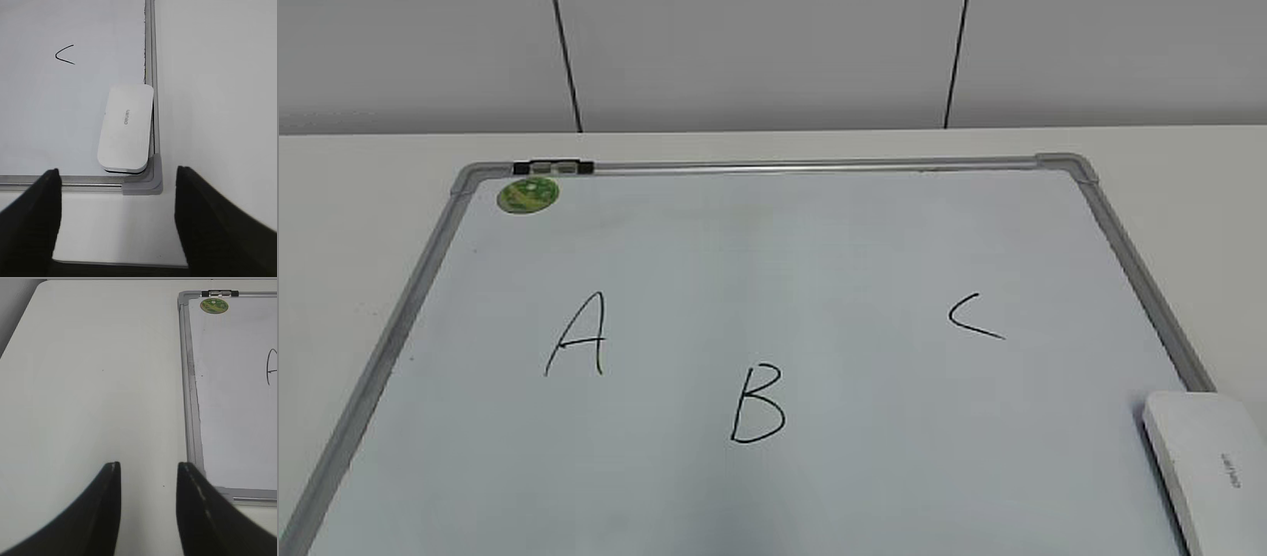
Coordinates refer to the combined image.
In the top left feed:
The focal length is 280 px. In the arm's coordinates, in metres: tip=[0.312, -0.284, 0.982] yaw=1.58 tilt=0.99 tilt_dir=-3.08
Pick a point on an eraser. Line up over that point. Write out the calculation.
Eraser: at (125, 127)
Spot straight below the gripper: (128, 258)
Gap right in the image ~ 0.001 m
Gap up in the image ~ 0.140 m
Image right, in the arm's axes = (cos(yaw), sin(yaw)) = (cos(1.58), sin(1.58)) = (-0.009, 1.000)
Image up, in the arm's axes = (-sin(yaw), cos(yaw)) = (-1.000, -0.009)
Move = gap right * image right + gap up * image up = 0.001 * (-0.009, 1.000) + 0.140 * (-1.000, -0.009) = (-0.140, 0.000) m
Goal = tip + move = (0.312, -0.284) + (-0.140, 0.000) = (0.172, -0.284) m
Length of the move = sqrt((-0.140)**2 + 0.000**2) = 0.140 m
Already lined up (within 0.02 m)? 0.140 >= 0.02, so no
